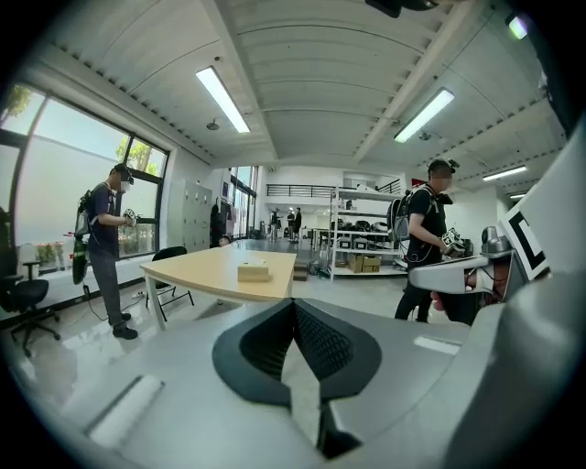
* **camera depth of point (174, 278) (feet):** 1.9
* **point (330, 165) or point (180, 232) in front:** point (180, 232)
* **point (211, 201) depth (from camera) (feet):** 9.3
